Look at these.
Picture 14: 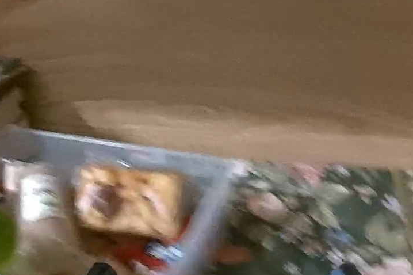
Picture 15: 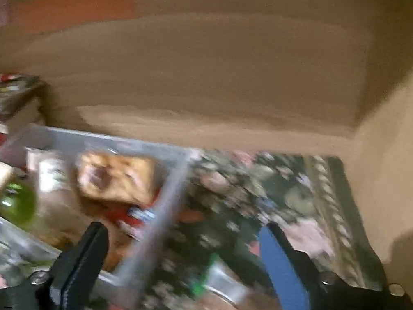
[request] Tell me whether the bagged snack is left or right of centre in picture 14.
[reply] left
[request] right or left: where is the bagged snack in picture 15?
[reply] left
